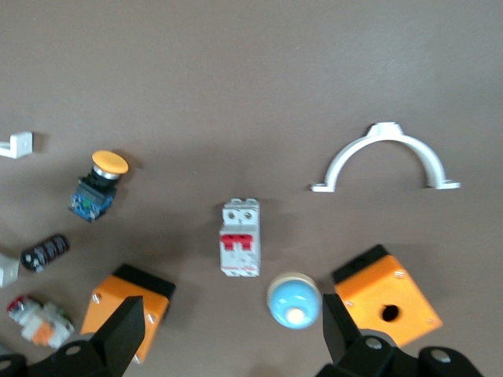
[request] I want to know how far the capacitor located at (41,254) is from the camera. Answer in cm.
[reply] 35.5 centimeters
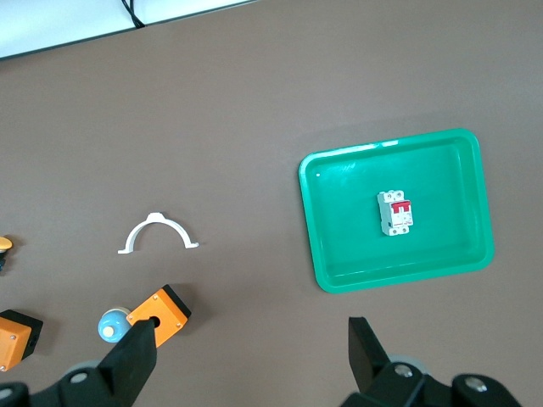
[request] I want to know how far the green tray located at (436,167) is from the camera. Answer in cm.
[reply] 62.0 centimeters
